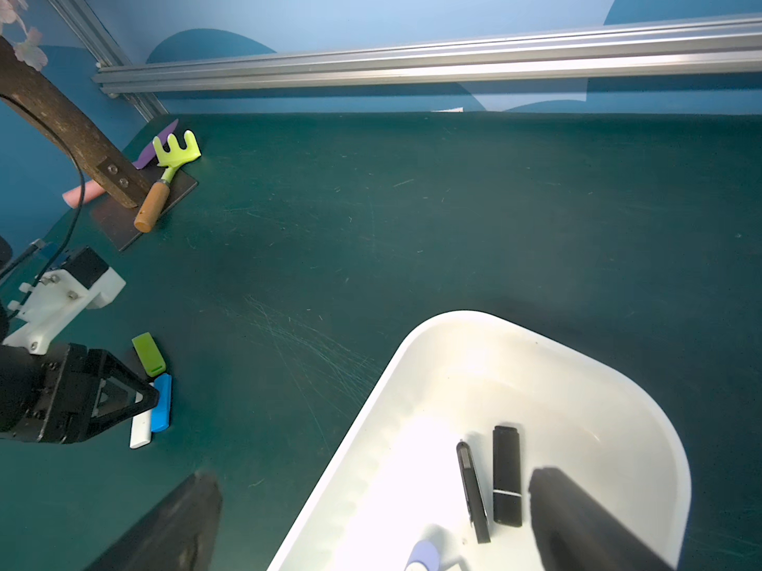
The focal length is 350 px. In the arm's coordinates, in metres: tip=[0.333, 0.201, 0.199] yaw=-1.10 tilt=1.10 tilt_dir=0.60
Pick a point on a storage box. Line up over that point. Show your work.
Storage box: pixel (544, 369)
Going straight down, the gripper lands at: (433, 543)
Gap right in the image ≈ 0.089 m
Gap up in the image ≈ 0.091 m
Image right, in the arm's axes = (cos(yaw), sin(yaw)) = (cos(-1.10), sin(-1.10)) = (0.454, -0.891)
Image up, in the arm's axes = (-sin(yaw), cos(yaw)) = (0.891, 0.454)
Move = gap right × image right + gap up × image up = 0.089 × (0.454, -0.891) + 0.091 × (0.891, 0.454) = (0.121, -0.038) m
New position = tip + move = (0.333, 0.201) + (0.121, -0.038) = (0.454, 0.163) m
Distance to move = √(0.121² + (-0.038)²) = 0.127 m
Already lined up (within 0.02 m)? 0.127 ≥ 0.02, so no
